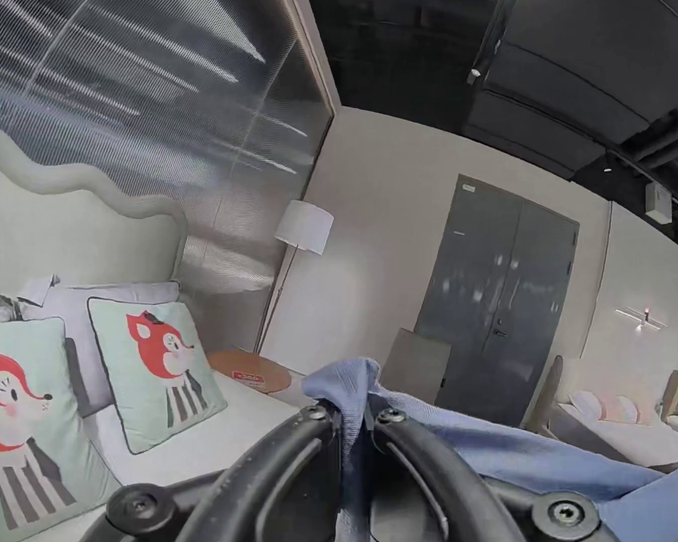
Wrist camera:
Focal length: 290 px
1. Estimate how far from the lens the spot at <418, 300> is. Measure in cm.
250.6 centimetres
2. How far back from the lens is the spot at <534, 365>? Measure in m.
2.293 metres
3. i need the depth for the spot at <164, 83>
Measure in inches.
32.5 inches
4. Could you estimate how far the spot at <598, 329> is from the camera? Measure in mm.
2149 millimetres
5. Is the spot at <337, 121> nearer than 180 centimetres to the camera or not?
no
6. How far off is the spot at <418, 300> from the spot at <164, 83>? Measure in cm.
240.8 centimetres
